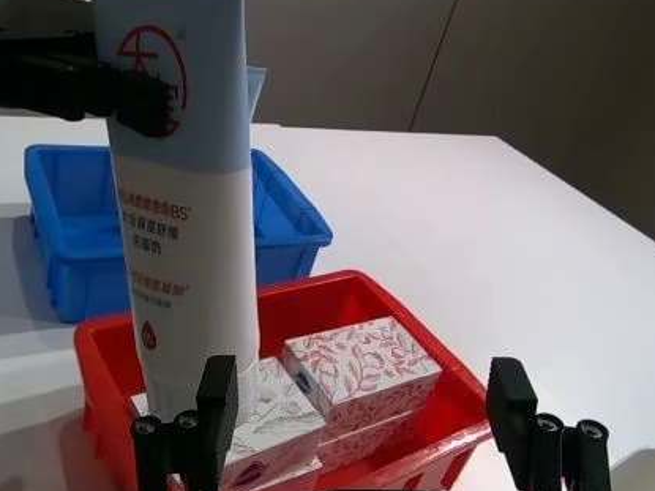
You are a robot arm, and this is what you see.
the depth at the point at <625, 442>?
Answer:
588 mm.
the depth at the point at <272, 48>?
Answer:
1551 mm.
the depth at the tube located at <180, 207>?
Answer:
240 mm.
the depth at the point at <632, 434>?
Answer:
600 mm.
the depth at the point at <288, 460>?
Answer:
369 mm.
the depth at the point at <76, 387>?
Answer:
454 mm.
